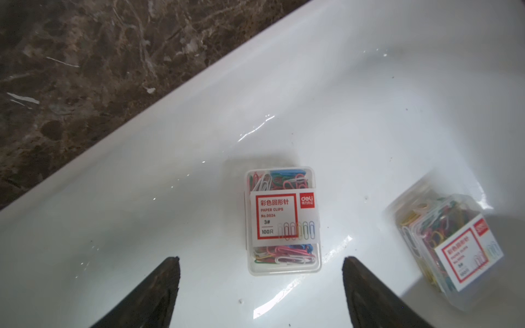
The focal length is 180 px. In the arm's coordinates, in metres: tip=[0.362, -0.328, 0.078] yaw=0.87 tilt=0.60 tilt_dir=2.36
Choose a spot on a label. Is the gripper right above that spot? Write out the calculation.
Label: pixel (469, 252)
Spot straight below the gripper: (257, 247)
Error right in the picture ≈ 0.157 m
Error up in the picture ≈ -0.006 m
Picture right, in the arm's axes = (cos(yaw), sin(yaw)) = (cos(0.87), sin(0.87)) = (0.645, 0.764)
Picture up, in the arm's axes = (-sin(yaw), cos(yaw)) = (-0.764, 0.645)
Move = error right × picture right + error up × picture up = 0.157 × (0.645, 0.764) + (-0.006) × (-0.764, 0.645) = (0.106, 0.116) m
Goal = tip + move = (0.362, -0.328) + (0.106, 0.116) = (0.468, -0.212) m
Length of the move = √(0.106² + 0.116²) = 0.157 m
Lined up (within 0.02 m)? 0.157 ≥ 0.02, so no
